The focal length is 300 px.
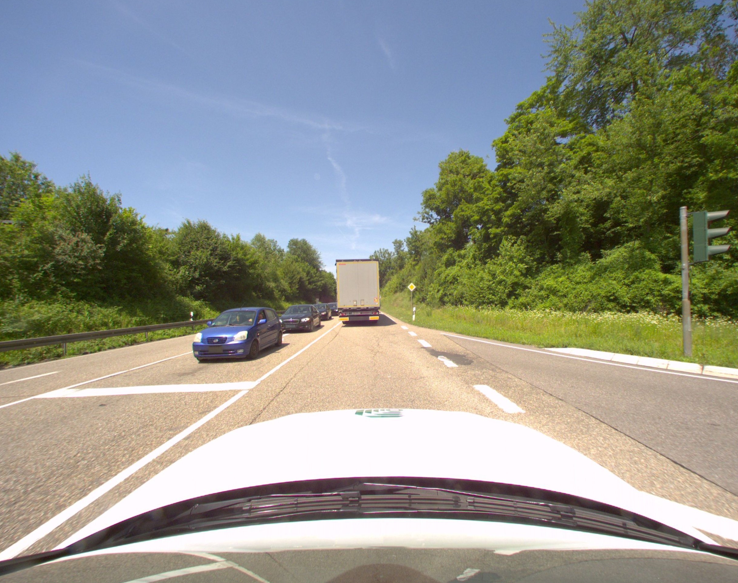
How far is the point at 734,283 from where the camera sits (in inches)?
483

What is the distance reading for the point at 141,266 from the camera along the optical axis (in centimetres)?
1905

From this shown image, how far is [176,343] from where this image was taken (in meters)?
13.9

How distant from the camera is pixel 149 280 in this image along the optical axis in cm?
2048

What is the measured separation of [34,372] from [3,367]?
346 centimetres

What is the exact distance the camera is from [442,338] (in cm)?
1157

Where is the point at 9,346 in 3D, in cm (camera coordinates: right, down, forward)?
(-1129, 173, 955)

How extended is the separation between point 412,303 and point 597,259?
68.9ft

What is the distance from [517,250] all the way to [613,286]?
5.91m

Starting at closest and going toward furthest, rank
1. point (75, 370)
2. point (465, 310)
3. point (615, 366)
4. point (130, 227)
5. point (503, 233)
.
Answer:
point (615, 366) → point (75, 370) → point (130, 227) → point (465, 310) → point (503, 233)

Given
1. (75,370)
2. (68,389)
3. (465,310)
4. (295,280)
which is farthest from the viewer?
(295,280)

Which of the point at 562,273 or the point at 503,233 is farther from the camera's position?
the point at 503,233

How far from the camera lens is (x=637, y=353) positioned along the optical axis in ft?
23.6

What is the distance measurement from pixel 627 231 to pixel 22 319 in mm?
32467

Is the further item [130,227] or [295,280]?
[295,280]

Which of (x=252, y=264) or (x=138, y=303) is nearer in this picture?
(x=138, y=303)

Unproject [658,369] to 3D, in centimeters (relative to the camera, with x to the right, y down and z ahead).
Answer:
(638, 169, 633)

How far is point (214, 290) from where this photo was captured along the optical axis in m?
26.8

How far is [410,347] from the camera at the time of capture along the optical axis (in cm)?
983

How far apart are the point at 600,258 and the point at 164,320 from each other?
30750mm

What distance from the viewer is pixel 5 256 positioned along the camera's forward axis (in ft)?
45.8

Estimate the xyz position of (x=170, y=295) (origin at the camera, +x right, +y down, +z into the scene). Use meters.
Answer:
(-14.68, 0.33, 22.21)

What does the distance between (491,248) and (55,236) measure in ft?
99.2
